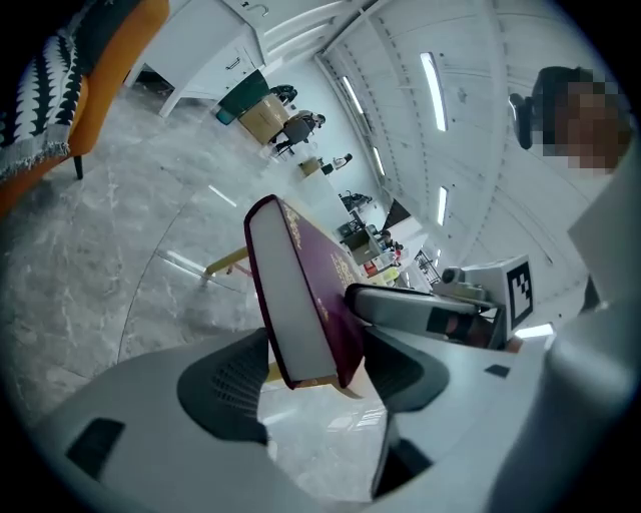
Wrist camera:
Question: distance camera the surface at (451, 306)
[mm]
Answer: ~87 millimeters

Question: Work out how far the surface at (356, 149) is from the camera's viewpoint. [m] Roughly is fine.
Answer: ~4.84 meters

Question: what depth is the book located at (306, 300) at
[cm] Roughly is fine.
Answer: ~9 centimeters

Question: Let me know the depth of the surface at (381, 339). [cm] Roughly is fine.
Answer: ~7 centimeters

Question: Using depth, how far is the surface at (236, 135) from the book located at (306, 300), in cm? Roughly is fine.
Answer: ~214 centimeters

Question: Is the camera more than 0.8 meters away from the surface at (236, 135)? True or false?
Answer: true

